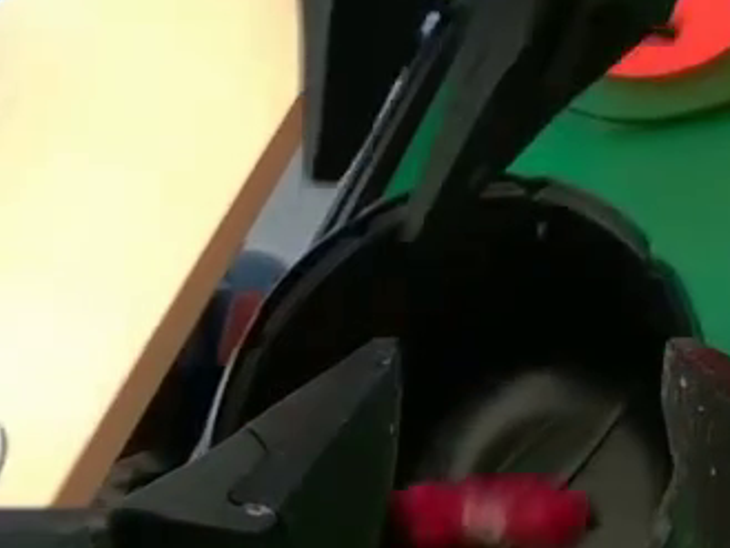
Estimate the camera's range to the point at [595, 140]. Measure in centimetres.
approx. 41.7 centimetres
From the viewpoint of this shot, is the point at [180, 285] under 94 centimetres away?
yes
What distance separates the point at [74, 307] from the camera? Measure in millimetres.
approx. 560 millimetres
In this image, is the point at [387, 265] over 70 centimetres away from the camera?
no
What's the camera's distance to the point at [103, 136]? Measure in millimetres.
approx. 689 millimetres
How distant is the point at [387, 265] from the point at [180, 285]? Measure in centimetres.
approx. 24.5 centimetres
